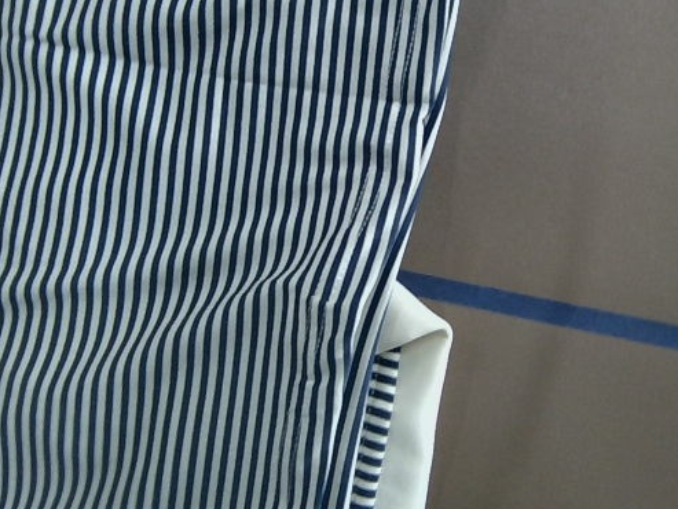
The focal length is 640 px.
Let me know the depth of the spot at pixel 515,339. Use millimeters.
about 259 millimeters
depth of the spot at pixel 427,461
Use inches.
about 10.0 inches
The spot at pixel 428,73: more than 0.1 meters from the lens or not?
yes
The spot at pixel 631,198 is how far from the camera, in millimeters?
about 255 millimeters
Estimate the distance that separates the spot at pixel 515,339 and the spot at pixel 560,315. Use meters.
about 0.021 meters
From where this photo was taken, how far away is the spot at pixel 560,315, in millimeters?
about 257 millimeters
